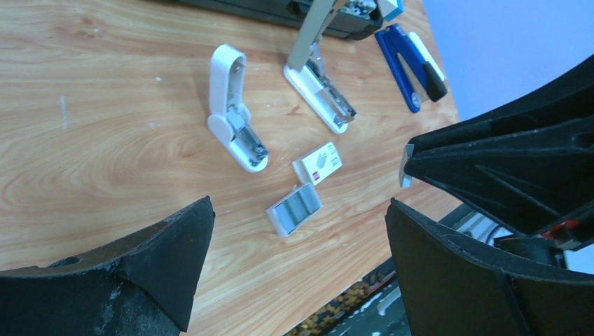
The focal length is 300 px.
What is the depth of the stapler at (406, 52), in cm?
47.9
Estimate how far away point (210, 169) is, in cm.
25.4
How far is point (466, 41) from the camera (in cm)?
69.3
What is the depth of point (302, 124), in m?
0.340
